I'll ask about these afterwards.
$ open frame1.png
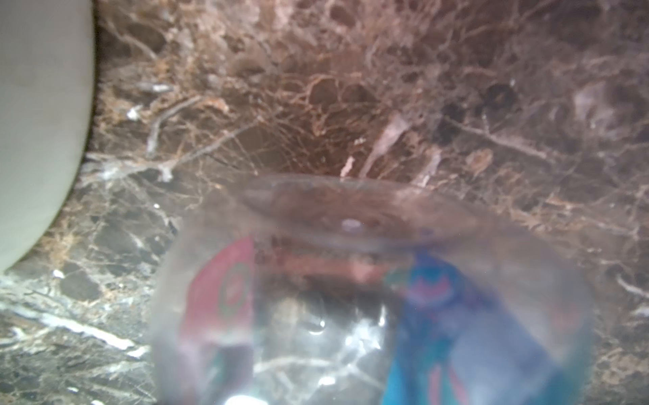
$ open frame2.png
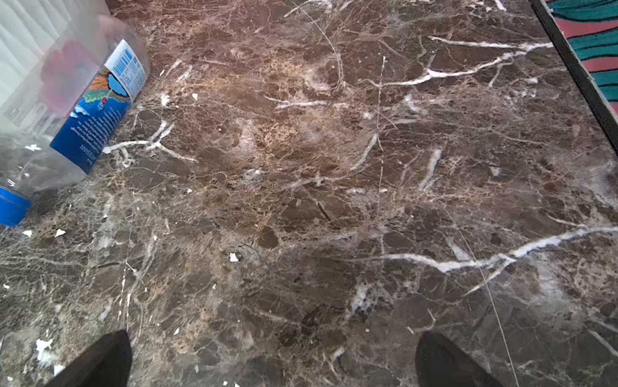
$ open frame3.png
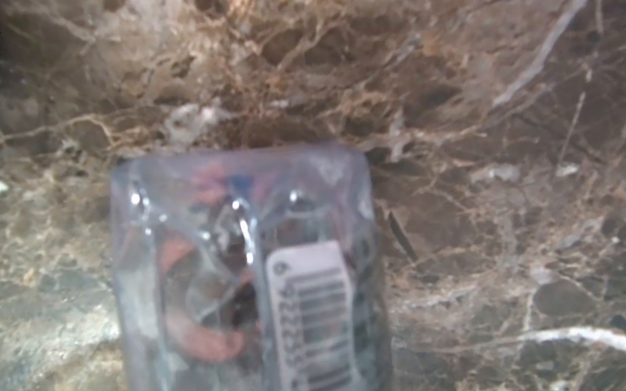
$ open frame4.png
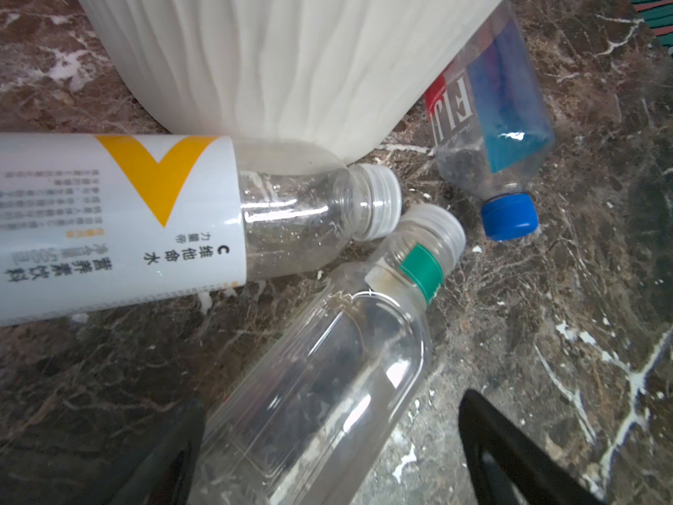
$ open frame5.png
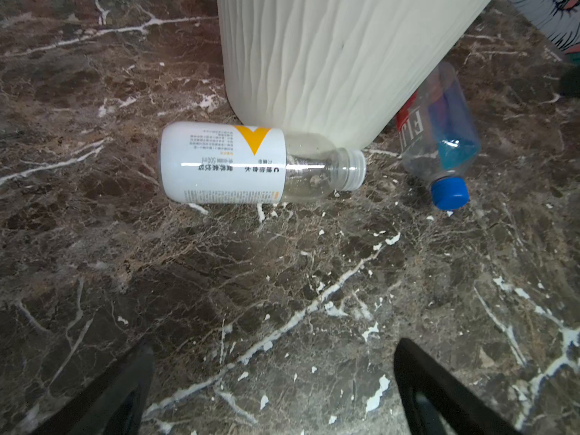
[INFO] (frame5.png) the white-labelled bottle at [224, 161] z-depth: 0.198 m
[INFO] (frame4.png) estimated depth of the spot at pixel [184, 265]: 0.110 m
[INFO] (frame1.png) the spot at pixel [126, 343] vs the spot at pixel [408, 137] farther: the spot at pixel [126, 343]
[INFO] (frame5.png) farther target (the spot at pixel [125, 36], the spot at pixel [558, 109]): the spot at pixel [558, 109]
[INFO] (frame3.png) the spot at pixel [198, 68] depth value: 0.091 m
